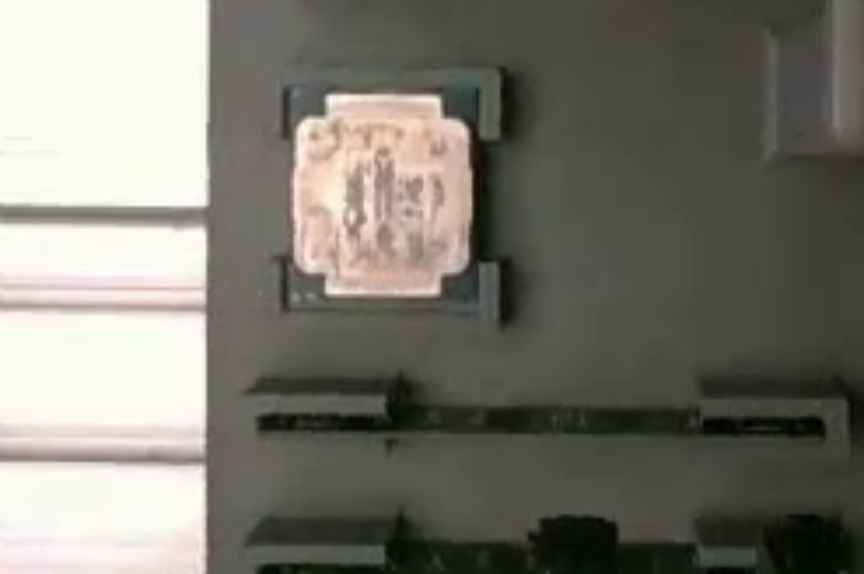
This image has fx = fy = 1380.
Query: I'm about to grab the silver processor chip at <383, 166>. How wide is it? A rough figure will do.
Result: About 4 cm
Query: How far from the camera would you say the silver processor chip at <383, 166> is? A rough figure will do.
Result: About 34 cm
